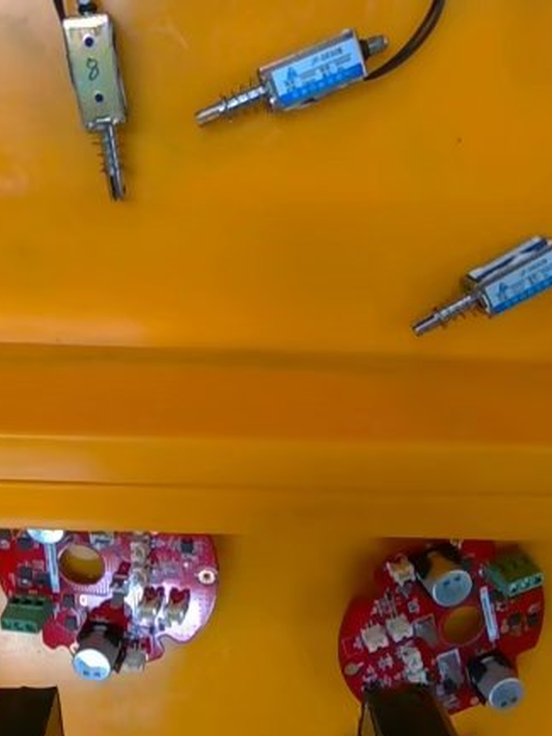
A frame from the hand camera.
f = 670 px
Operator: Give me the depth of point 401,673.
Options: 0.574 meters | 0.278 meters
Robot: 0.278 meters
Operator: which is nearer, point 377,332 or point 549,514
Options: point 377,332 | point 549,514
Robot: point 549,514
Operator: Depth of point 354,424 from the viewer?
Options: 0.566 meters | 0.335 meters | 0.199 meters | 0.118 meters
Robot: 0.199 meters
Operator: Distance, point 354,424 to point 401,673?
Options: 0.250 meters | 0.139 meters | 0.449 meters
Robot: 0.139 meters
